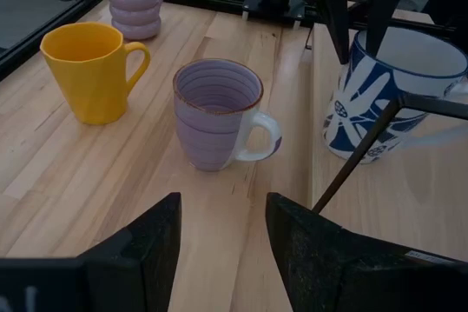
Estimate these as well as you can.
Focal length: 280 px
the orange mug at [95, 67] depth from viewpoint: 0.29 metres
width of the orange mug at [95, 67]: 0.11 metres
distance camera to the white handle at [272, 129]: 0.26 metres
